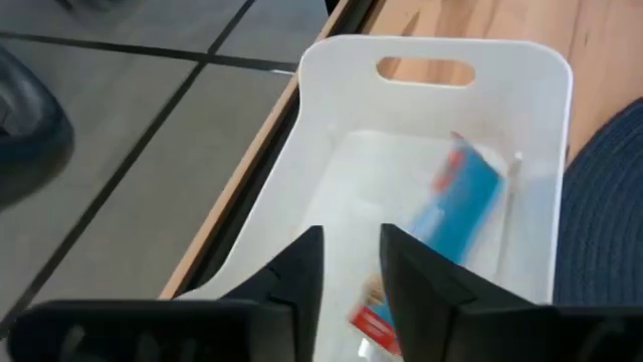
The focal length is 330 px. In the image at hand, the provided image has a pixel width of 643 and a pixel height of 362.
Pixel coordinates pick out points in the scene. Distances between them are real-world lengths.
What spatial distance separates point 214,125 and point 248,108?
0.187 metres

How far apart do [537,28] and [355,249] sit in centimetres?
23.5

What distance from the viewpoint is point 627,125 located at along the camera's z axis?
7.95 inches

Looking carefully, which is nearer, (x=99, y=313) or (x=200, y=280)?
(x=99, y=313)

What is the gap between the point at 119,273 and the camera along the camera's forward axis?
131.3 centimetres

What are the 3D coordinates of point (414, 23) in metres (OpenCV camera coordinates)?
(0.085, -0.150, 0.302)

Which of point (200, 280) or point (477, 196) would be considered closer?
point (477, 196)

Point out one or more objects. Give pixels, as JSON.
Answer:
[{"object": "blue bar", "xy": [464, 205]}]

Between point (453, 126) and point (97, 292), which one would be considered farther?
point (97, 292)

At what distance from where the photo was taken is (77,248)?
1.435 m

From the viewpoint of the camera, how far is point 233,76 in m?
1.743

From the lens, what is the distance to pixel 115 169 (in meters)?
1.630

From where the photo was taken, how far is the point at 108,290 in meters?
1.286

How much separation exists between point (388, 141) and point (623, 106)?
15.2 cm

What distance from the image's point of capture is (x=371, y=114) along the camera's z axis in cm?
22.6

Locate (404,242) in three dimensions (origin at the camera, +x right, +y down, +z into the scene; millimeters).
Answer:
(22, 16, 89)

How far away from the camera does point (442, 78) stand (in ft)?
0.857

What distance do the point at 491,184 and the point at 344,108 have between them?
4.08 inches
